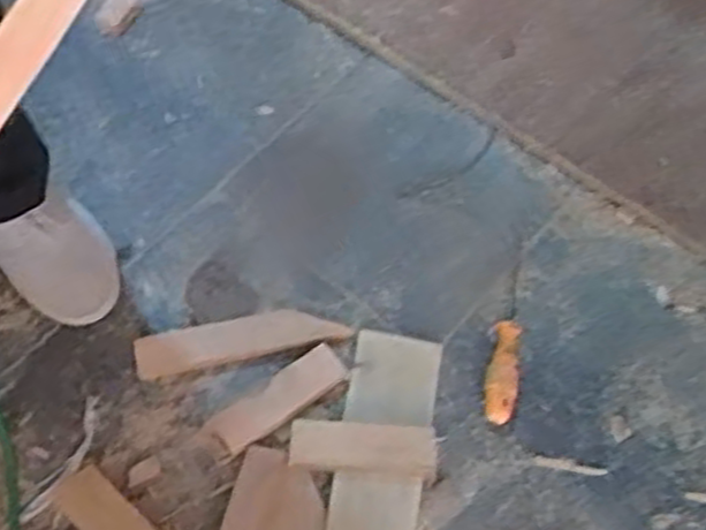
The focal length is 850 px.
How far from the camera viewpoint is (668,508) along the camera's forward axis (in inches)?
29.48

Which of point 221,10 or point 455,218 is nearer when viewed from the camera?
point 455,218

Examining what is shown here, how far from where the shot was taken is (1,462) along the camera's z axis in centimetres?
76.8

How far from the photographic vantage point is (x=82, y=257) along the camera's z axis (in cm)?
84.0

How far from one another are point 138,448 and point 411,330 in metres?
0.277

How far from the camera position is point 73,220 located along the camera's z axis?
2.783 ft

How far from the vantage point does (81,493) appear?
746 millimetres

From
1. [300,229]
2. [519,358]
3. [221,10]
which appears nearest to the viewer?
[519,358]

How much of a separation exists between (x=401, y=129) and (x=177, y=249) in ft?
0.920

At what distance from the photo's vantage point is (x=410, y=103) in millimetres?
956

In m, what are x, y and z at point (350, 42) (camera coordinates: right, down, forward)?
(-0.003, -0.259, 0.989)

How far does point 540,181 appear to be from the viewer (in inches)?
36.16

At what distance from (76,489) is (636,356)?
0.528 meters

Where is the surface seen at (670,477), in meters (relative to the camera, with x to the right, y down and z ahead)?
(0.287, 0.192, 0.764)

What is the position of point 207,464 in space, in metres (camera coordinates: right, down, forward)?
(-0.129, 0.178, 0.760)

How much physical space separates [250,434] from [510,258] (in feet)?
1.040

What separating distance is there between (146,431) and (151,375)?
55 mm

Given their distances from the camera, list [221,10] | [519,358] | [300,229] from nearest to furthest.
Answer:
[519,358] → [300,229] → [221,10]

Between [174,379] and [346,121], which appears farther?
[346,121]

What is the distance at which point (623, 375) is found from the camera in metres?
0.805

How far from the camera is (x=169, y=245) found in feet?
2.872

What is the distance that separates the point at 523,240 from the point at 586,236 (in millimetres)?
66

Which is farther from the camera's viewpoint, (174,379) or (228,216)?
(228,216)
